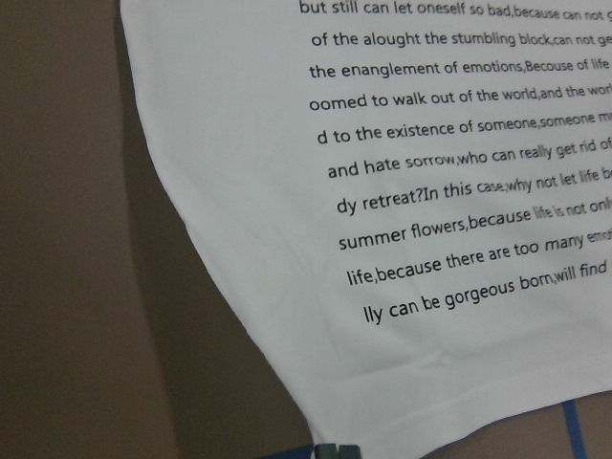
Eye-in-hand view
Guess how far the spot at (76, 147) is from the lens.
(1) 112 mm (2) 235 mm (3) 53 mm (4) 495 mm
2
Guess how far the spot at (67, 187) is from the lens.
(1) 475 mm (2) 230 mm
2
Guess how far the spot at (590, 170) is from the lens.
(1) 181 mm (2) 301 mm
2
Guess how far the spot at (315, 130) is from the lens.
(1) 553 mm (2) 262 mm (3) 124 mm
2
Guess how far the spot at (372, 50) is from the lens.
(1) 160 mm (2) 858 mm (3) 281 mm (4) 491 mm
3
Guess how far the spot at (334, 304) is from the lens.
(1) 243 mm (2) 165 mm (3) 359 mm (4) 112 mm
1
does the camera sit more than 100 mm from the spot at (547, 140)
(1) No (2) Yes
2
Work out how far the spot at (67, 187) is from the spot at (334, 304).
(1) 153 mm (2) 107 mm
1
